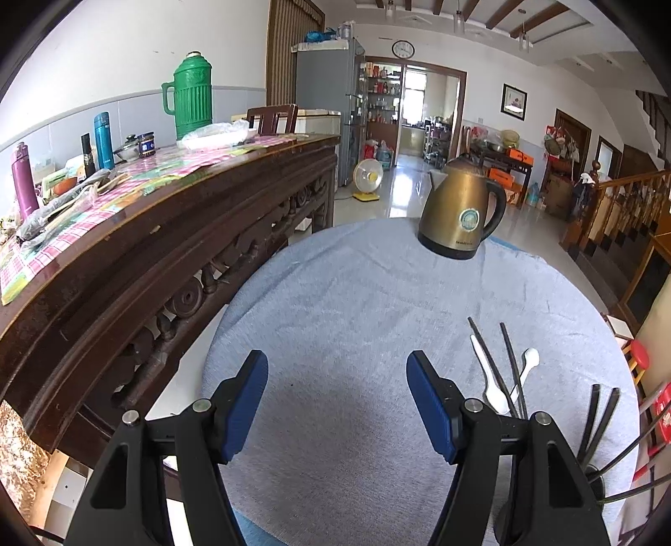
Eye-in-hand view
What distance is the spot at 518,161 from the camera at? Answer in a sentence.
Answer: It's 268.3 cm away.
Find the distance between the spot at 370,185 and the spot at 518,161. Tell me briefly.
Answer: About 247.5 cm.
distance from the spot at 443,390 to the spot at 288,70? Answer in a sentence.
Answer: My estimate is 290.6 cm.
Relative to the camera, is the spot at 389,362 farther off than the spot at 288,70?
Answer: No.
